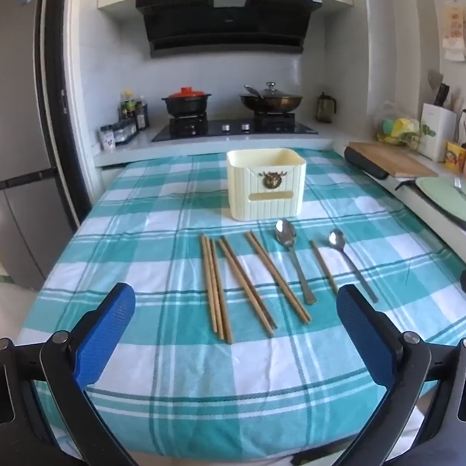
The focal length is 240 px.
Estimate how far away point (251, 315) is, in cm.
31.9
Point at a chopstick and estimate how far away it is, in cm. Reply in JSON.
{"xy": [302, 313], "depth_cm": 31.2}
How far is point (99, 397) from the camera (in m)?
0.196
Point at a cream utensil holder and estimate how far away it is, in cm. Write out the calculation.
Position in the image: (265, 179)
Edge pixels: (227, 186), (304, 181)
Span in the image = √((304 − 227)² + (186 − 181)²) = 77 px
Physical span ≈ 16.3 cm
Distance = focal length × physical span / span in the image = 240 × 16.3 / 77 = 50.8 cm
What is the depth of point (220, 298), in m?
0.346
